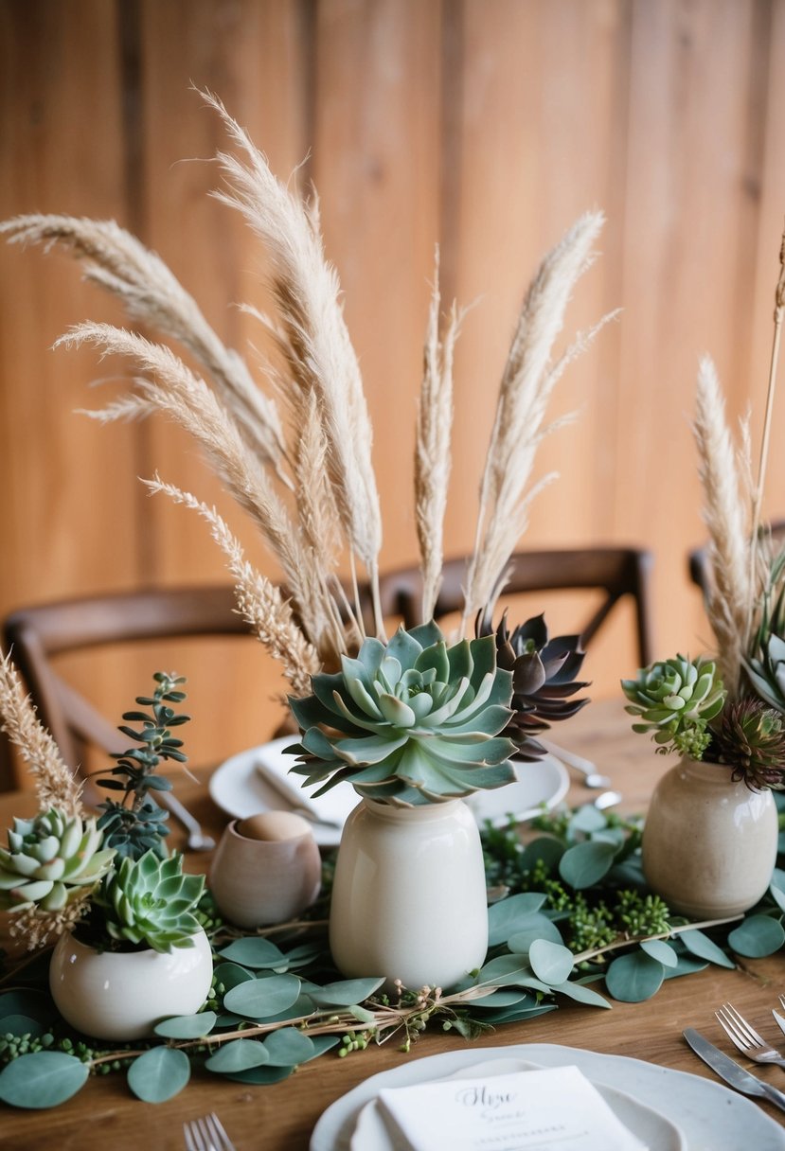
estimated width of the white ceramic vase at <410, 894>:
10.8 cm.
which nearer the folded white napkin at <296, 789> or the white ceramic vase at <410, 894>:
The white ceramic vase.
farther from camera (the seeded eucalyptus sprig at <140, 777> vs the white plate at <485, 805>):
The white plate.
